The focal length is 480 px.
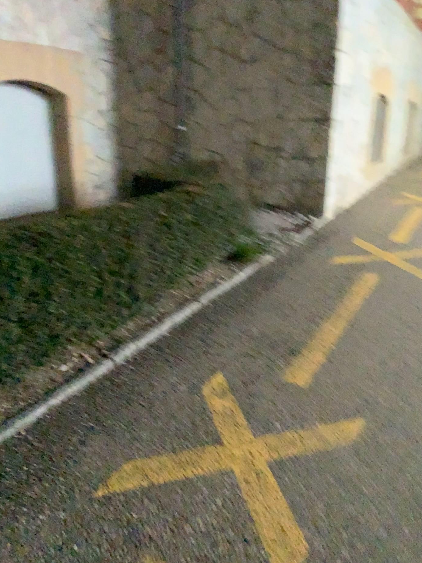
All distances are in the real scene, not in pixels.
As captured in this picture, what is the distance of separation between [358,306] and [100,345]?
6.15 ft

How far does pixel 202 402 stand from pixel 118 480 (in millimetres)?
607

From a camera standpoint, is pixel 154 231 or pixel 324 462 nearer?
pixel 324 462

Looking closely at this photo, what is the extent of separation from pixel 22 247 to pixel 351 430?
5.79 ft

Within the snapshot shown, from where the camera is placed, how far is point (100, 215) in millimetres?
2771

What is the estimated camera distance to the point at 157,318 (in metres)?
3.14

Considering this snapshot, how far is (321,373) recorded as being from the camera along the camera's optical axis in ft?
8.78

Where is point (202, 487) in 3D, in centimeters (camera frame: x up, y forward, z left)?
(-79, 187, 3)

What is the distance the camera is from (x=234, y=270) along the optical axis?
4003 millimetres

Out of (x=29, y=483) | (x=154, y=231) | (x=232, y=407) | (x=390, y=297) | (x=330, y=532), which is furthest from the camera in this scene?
(x=390, y=297)

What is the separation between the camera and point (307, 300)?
143 inches

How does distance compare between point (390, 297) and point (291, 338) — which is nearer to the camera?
point (291, 338)

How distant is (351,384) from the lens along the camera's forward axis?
2567 millimetres

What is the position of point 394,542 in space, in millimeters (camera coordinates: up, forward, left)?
(-894, 1674, -631)

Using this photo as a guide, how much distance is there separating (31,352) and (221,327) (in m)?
1.26

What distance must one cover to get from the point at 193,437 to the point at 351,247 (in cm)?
310

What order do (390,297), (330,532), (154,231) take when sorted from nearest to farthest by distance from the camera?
(330,532) < (154,231) < (390,297)

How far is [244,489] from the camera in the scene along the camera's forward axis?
188cm

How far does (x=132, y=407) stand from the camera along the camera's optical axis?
93.0 inches

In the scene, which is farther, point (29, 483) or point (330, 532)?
point (29, 483)

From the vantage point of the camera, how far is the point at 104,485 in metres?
1.88

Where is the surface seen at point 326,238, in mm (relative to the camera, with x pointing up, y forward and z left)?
(443, 4958, -1185)

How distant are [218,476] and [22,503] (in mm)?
742
